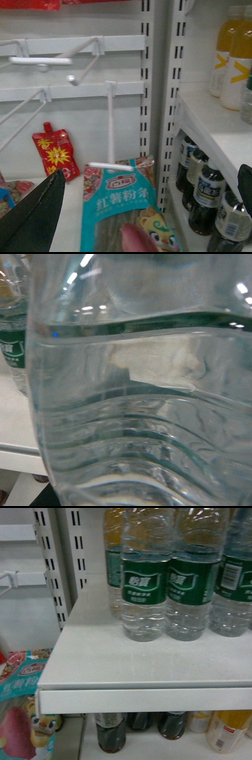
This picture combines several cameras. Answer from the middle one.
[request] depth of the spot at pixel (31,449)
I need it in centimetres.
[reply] Approx. 25.3 centimetres.
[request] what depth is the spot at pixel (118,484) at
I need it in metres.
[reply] Approx. 0.091 metres.
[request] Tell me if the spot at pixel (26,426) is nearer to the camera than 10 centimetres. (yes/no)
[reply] No.
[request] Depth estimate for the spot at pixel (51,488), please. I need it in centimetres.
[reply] Approx. 6.3 centimetres.
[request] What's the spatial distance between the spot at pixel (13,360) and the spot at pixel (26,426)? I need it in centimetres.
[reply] Approx. 9.0 centimetres.
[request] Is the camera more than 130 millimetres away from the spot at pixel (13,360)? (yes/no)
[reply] Yes.
